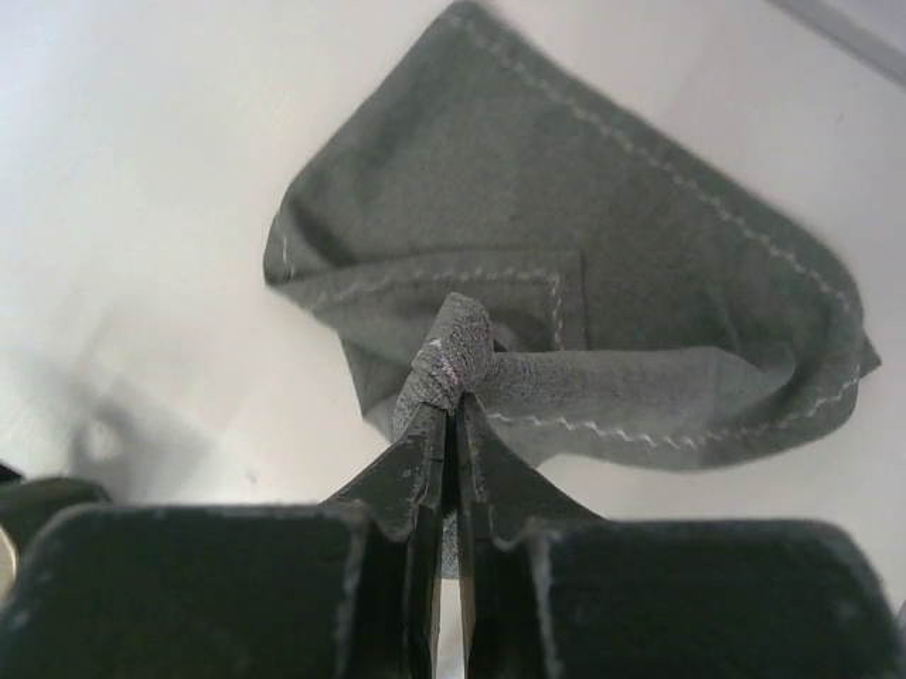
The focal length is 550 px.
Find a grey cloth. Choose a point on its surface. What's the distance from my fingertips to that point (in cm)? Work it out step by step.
Where the fingertips would meet: at (450, 402), depth ≈ 14.9 cm
Grey cloth: at (677, 328), depth ≈ 41.2 cm
Forward = object depth − fingertip depth = 41.2 − 14.9 = 26.3 cm
Right of the fingertips ≈ 16.6 cm
Down from the fingertips ≈ -2.5 cm
Straight-line distance = √(forward² + right² + down²) = √(26.3² + 16.6² + (-2.5)²) = 31.2 cm
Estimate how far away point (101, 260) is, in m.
0.406
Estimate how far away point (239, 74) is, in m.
0.416
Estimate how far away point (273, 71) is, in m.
0.417
